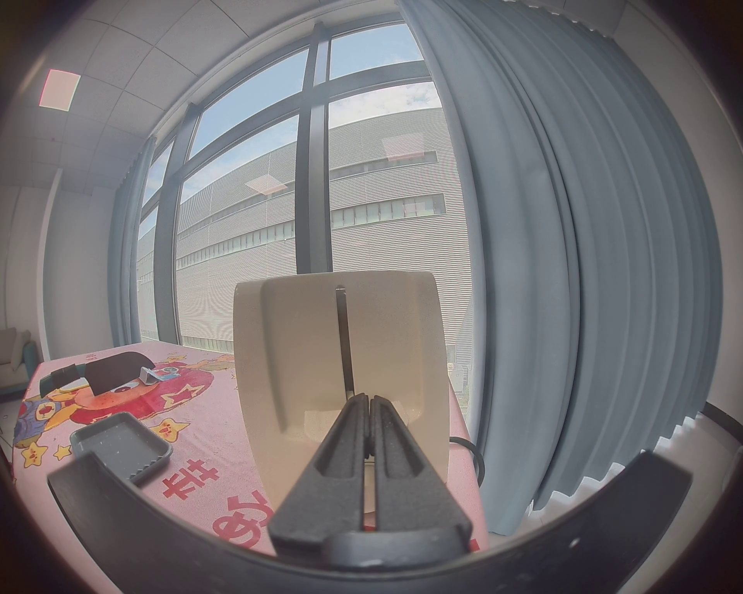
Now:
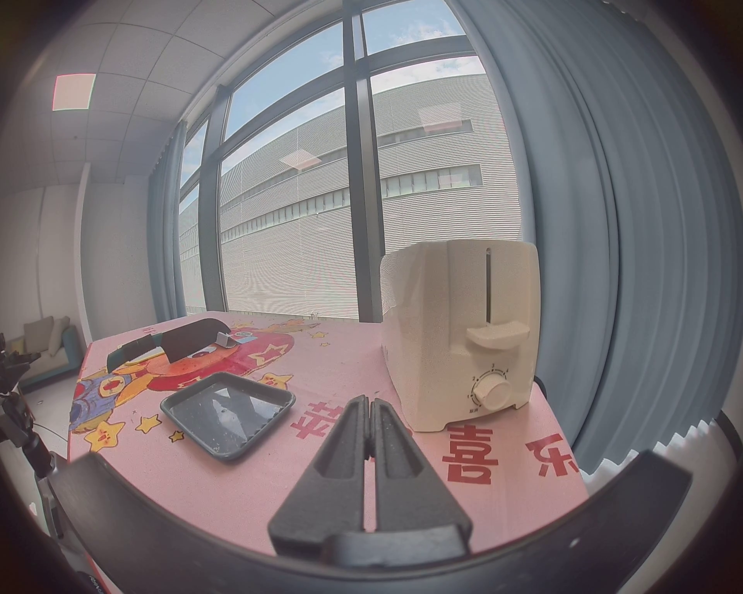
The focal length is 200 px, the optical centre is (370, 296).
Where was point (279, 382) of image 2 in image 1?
[173, 430]
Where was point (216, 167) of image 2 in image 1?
[176, 189]
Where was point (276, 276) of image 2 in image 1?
[226, 305]
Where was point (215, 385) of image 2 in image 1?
[119, 425]
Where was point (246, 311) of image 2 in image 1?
[199, 338]
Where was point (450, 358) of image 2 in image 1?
[288, 444]
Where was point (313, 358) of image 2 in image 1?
[219, 404]
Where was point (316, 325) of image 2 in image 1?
hidden
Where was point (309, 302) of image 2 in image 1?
hidden
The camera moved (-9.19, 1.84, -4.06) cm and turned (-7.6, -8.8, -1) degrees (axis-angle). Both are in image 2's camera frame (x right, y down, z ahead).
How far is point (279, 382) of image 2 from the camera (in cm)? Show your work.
Match in image 1: (173, 430)
Lens distortion: too large to triangulate
Depth ~ 25.0 cm
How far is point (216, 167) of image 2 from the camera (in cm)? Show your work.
Match in image 1: (176, 189)
Lens distortion: too large to triangulate
Depth ~ 129.4 cm
